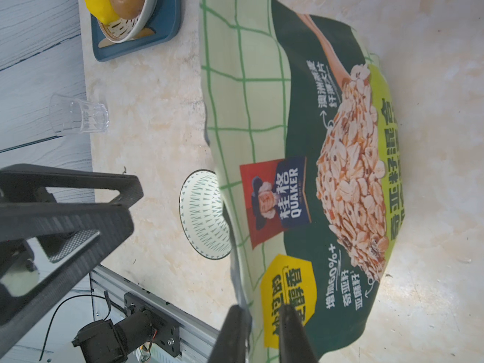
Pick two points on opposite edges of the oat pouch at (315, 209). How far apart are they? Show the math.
Actual span ≈ 17.4 cm
Endpoints: (278, 1), (340, 347)
Span in the image = sqrt((340 - 278)^2 + (347 - 1)^2) = 352 px
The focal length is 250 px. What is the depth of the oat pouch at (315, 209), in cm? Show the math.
Depth = focal length * actual span / span in the image = 250 * 17.4 / 352 = 12.4 cm
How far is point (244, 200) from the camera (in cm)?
9.0
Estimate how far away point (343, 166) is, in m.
0.14
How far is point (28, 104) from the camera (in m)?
0.62
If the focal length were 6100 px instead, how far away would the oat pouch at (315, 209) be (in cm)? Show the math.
Depth = focal length * actual span / span in the image = 6100 * 17.4 / 352 = 301.5 cm
